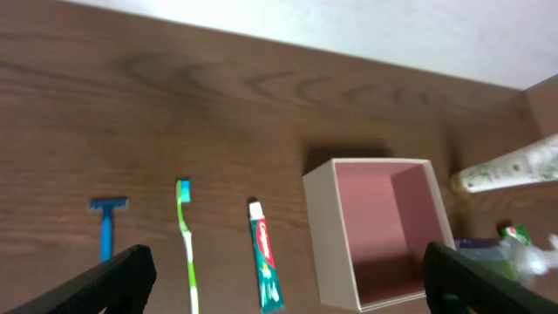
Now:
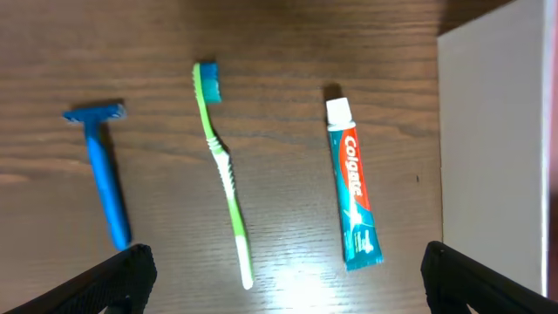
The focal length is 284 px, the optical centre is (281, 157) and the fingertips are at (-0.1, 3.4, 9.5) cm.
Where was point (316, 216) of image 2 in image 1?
[242, 275]
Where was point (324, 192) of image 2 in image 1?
[247, 258]
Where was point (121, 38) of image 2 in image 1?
[134, 163]
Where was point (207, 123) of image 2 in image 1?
[180, 213]
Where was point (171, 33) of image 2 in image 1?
[165, 164]
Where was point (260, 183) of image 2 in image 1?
[209, 252]
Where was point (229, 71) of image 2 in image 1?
[196, 186]
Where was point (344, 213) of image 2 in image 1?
[260, 270]
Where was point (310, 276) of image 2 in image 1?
out of view
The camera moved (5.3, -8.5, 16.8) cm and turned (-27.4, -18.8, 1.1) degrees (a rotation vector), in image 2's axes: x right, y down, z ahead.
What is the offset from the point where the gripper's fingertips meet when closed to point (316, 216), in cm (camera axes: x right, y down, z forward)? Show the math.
Match in image 1: (242, 275)
Lens distortion: small
Corrected for the turn = (242, 275) rotated by (27.4, 18.8, -1.1) degrees = (338, 132)
Shift in y = 132 - 216 = -84 px
Pixels from centre = 132 - 157 = -25 px
Depth = (focal length * move down - pixels from centre * move ahead) / shift = (284 * (-8.5) - (-25) * 16.8) / (-84) = (-2414 - (-420)) / (-84) = -1994 / (-84) = 23.7 cm
Right of the camera = (x - centre x) * depth / focal length = (316 - 281) * 23.7 / 284 = 2.9 cm
Down from the camera = (y - centre y) * depth / focal length = (216 - 157) * 23.7 / 284 = 4.9 cm
From the fingertips = (right, down, depth) - fingertips = (2.9, 4.9, 23.7) - (-0.1, 3.4, 9.5) = (3.0, 1.5, 14.2) cm
If I closed now, would that point be between the fingertips? no
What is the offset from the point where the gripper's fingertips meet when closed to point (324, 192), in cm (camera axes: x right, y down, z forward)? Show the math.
Match in image 1: (247, 258)
Lens distortion: small
Corrected for the turn = (247, 258) rotated by (27.4, 18.8, -1.1) degrees = (343, 117)
Shift in y = 117 - 192 = -75 px
Pixels from centre = 117 - 157 = -40 px
Depth = (focal length * move down - pixels from centre * move ahead) / shift = (284 * (-8.5) - (-40) * 16.8) / (-75) = (-2414 - (-672)) / (-75) = -1742 / (-75) = 23.2 cm
Right of the camera = (x - centre x) * depth / focal length = (324 - 281) * 23.2 / 284 = 3.5 cm
Down from the camera = (y - centre y) * depth / focal length = (192 - 157) * 23.2 / 284 = 2.9 cm
From the fingertips = (right, down, depth) - fingertips = (3.5, 2.9, 23.2) - (-0.1, 3.4, 9.5) = (3.6, -0.5, 13.7) cm
If I closed now, would that point be between the fingertips? no
